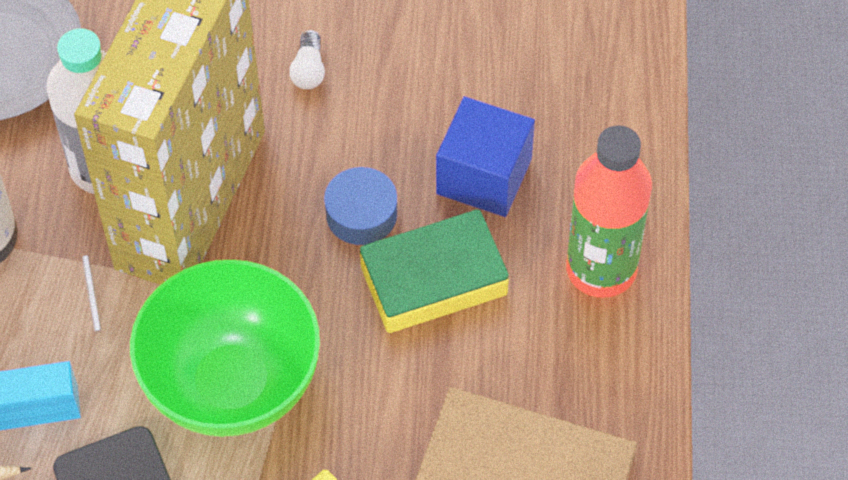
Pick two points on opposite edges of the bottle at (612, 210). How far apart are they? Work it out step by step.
Real size ≈ 5.2 cm
Endpoints: (573, 206), (646, 215)
Size in the image = √((646 - 573)² + (215 - 206)²) = 74 px
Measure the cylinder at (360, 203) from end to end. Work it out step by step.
Real size ≈ 6.0 cm
Endpoints: (359, 167), (362, 244)
Size in the image = √((362 - 359)² + (244 - 167)²) = 77 px
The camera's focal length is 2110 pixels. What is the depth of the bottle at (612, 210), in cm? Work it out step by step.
Depth = focal length × real size / size in the image = 2110 × 5.2 / 74 = 148.3 cm
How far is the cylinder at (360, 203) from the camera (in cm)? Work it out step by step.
Depth = focal length × real size / size in the image = 2110 × 6.0 / 77 = 164.4 cm
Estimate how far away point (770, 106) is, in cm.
252.9
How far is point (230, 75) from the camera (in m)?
1.520
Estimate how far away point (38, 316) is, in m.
1.574
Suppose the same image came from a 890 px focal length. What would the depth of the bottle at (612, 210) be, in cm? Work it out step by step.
Depth = focal length × real size / size in the image = 890 × 5.2 / 74 = 62.5 cm
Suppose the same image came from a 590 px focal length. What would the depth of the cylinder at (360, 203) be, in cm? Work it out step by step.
Depth = focal length × real size / size in the image = 590 × 6.0 / 77 = 46.0 cm
